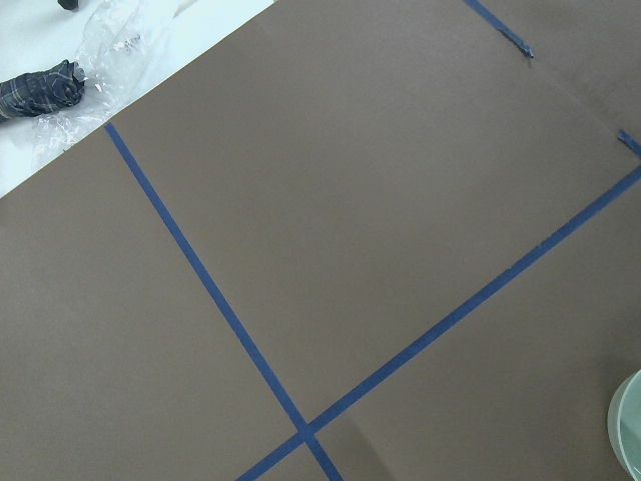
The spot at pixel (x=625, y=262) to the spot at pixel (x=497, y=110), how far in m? 0.184 meters
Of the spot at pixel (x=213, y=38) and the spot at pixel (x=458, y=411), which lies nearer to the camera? the spot at pixel (x=458, y=411)
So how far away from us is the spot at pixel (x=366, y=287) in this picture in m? 0.436 meters
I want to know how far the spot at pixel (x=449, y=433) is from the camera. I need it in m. 0.391 meters
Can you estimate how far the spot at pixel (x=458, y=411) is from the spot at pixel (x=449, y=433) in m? 0.020 meters
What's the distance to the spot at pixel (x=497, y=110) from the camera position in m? 0.466 meters
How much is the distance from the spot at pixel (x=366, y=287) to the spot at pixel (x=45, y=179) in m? 0.380 meters
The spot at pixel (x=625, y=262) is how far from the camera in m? 0.408 meters
